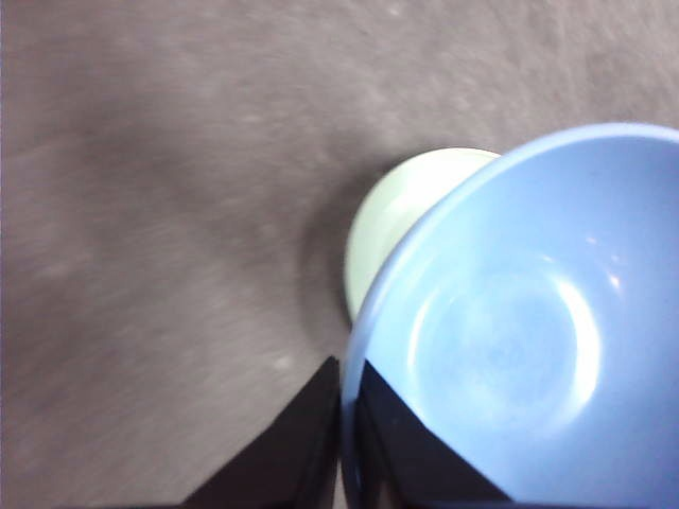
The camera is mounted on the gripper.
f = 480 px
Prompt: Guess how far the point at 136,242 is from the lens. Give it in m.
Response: 0.307 metres

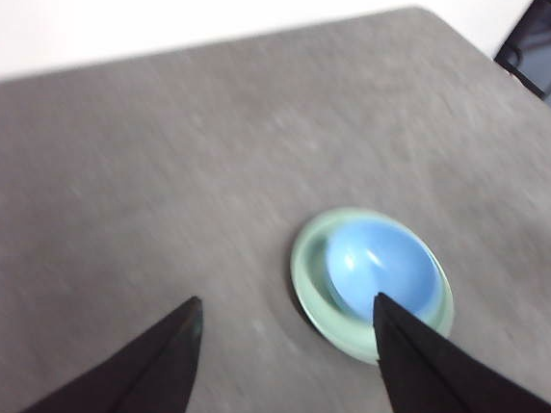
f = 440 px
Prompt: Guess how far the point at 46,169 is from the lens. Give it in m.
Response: 0.542 metres

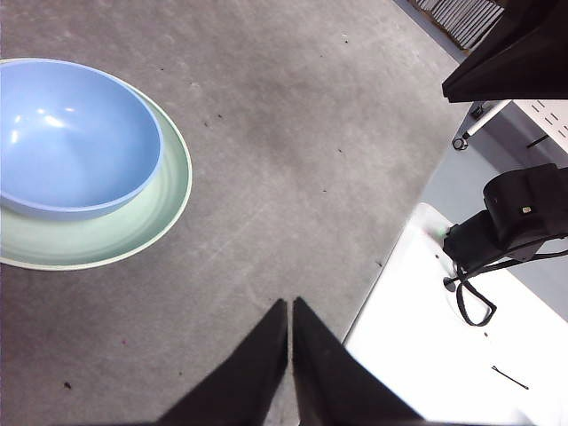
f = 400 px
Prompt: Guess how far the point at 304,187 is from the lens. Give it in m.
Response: 0.469 metres

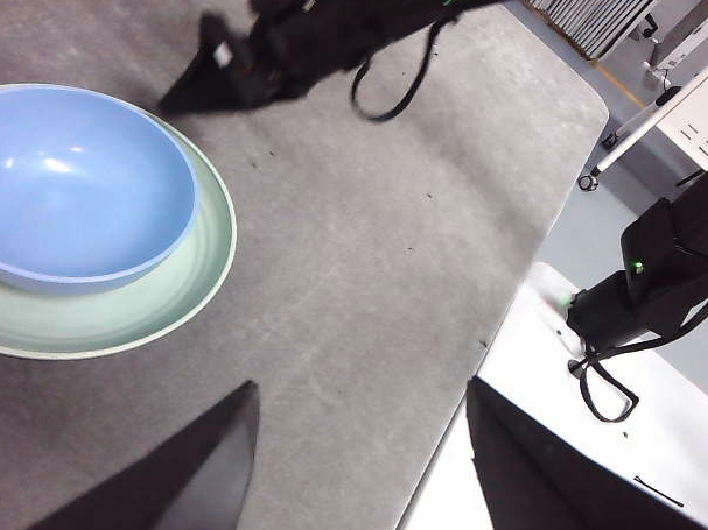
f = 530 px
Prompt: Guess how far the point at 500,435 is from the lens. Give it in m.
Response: 0.095 metres

